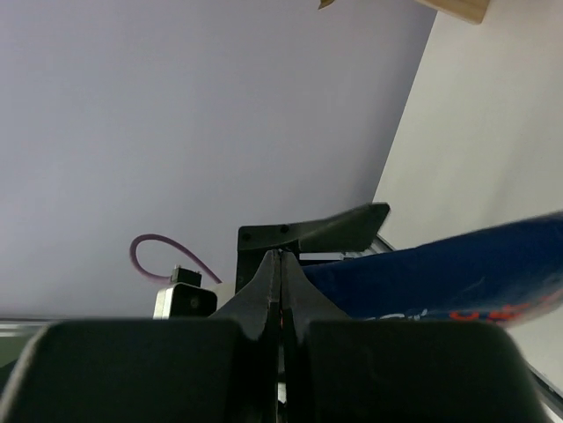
Who's closer to the camera, pixel (454, 21) or pixel (521, 198)? Answer in a sentence. -> Pixel (521, 198) is closer to the camera.
What's the distance to pixel (315, 195) from the camera position? Tell me briefly. -> 742 millimetres.
At what distance from the camera does pixel (340, 223) appear? Answer in a sentence. -> Pixel (340, 223) sits about 229 millimetres away.
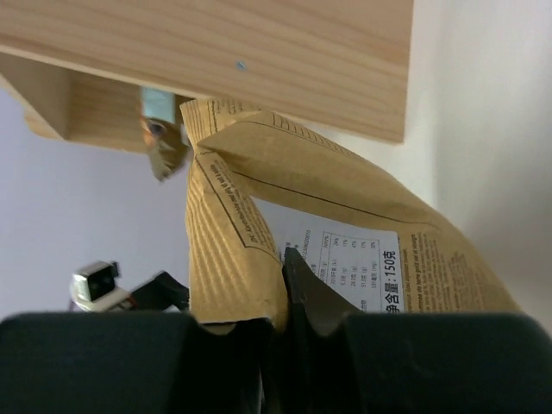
Who's closer to the camera, pixel (303, 235) or pixel (535, 223)? Answer in a sentence. -> Pixel (303, 235) is closer to the camera.
What's the distance to pixel (323, 81) from the camera position? Tell me briefly. -> 360 millimetres.
At what distance from the camera does pixel (124, 249) appear? Answer in a sentence. -> Pixel (124, 249) sits about 776 millimetres away.
